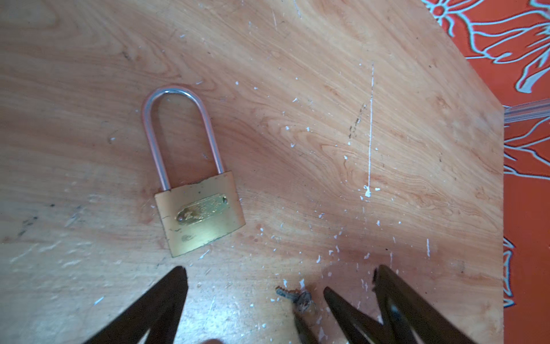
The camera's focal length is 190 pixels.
1. In what sideways direction, relative to this photo, does the brass padlock have to be moved to line up with the gripper?
A) left B) right
B
2. Would the fingertips end up beyond the brass padlock if the gripper moved forward exactly 0.02 meters?
A) Yes B) No
B
3. Hey, the place where the brass padlock seen at column 199, row 209 is: how would the long silver steel shackle seen at column 172, row 89 have to move to get there, in the camera's left/right, up/down and forward/back?
A) left by 0.022 meters, down by 0.086 meters, back by 0.004 meters B) left by 0.022 meters, up by 0.086 meters, back by 0.004 meters C) right by 0.022 meters, up by 0.086 meters, back by 0.004 meters D) right by 0.022 meters, down by 0.086 meters, back by 0.004 meters
D
